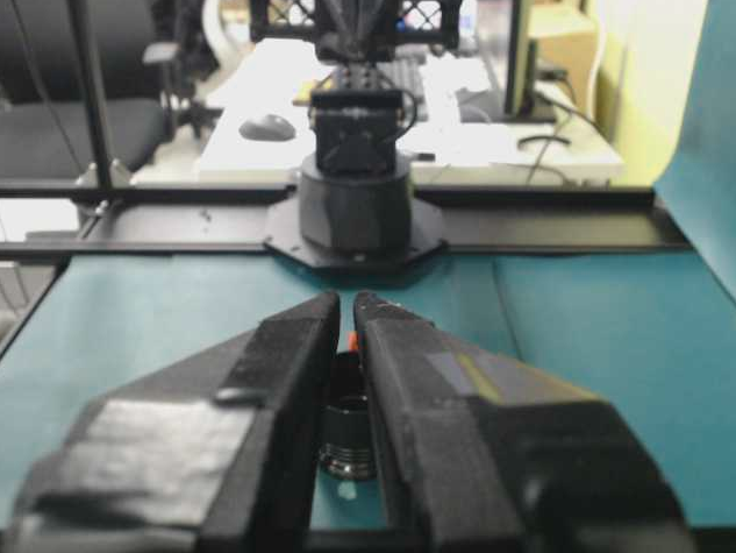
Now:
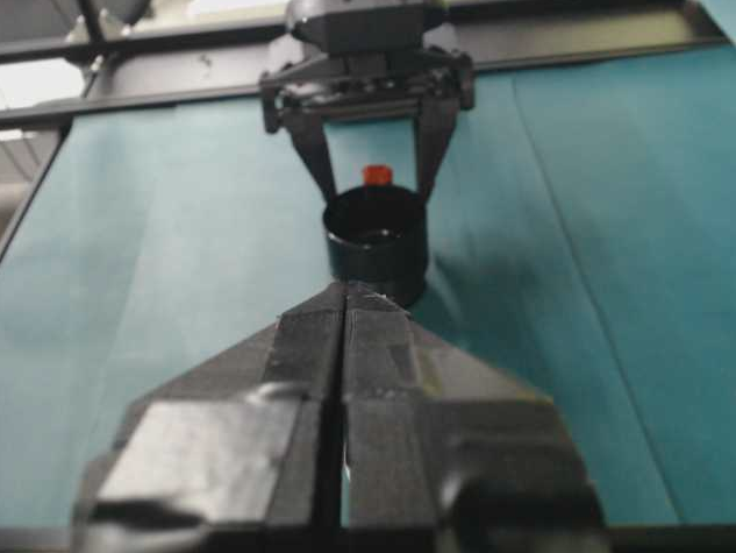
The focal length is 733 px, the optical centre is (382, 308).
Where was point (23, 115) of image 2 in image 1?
[23, 249]
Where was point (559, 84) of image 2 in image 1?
[536, 272]
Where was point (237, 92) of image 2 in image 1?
[234, 248]
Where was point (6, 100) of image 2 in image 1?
[5, 231]
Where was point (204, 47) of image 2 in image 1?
[205, 203]
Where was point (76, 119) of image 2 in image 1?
[74, 258]
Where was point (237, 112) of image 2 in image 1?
[231, 267]
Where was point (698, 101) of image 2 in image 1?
[663, 300]
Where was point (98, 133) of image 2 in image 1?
[94, 273]
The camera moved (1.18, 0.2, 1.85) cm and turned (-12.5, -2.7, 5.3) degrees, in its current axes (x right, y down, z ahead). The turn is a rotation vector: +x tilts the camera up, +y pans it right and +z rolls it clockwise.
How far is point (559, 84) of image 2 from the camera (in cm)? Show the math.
Match in image 1: (536, 272)
Lens distortion: small
With the camera's turn undone = (536, 272) rotated by (12.5, 2.7, -5.3) degrees = (567, 89)
Disparity in x = 567 - 559 = 8 px, too small to triangulate
Estimated depth ≈ 75.4 cm
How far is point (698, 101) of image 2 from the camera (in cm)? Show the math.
Match in image 1: (663, 300)
Lens distortion: small
With the camera's turn undone = (663, 300) rotated by (12.5, 2.7, -5.3) degrees = (703, 106)
Disparity in x = 703 - 698 = 5 px, too small to triangulate
Estimated depth ≈ 70.6 cm
